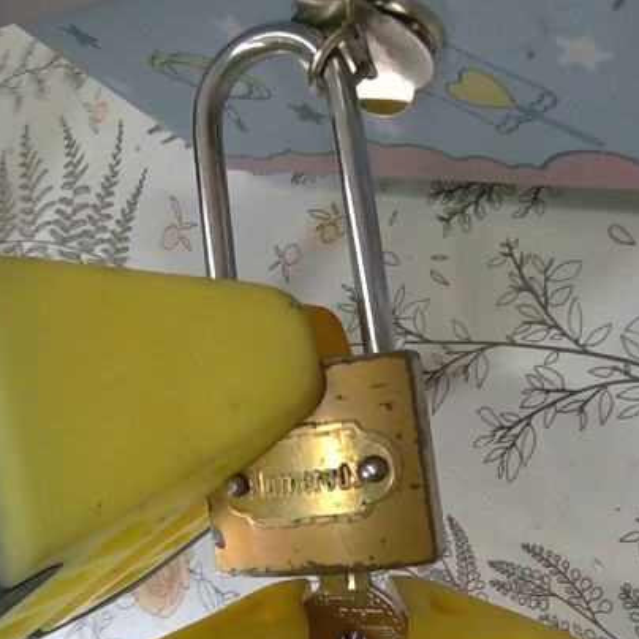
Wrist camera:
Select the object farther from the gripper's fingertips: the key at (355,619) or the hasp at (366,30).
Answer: the hasp
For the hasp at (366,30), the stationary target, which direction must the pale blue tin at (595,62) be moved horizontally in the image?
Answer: left
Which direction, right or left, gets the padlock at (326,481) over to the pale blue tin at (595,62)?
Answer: right
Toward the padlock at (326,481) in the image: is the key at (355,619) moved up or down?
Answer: up
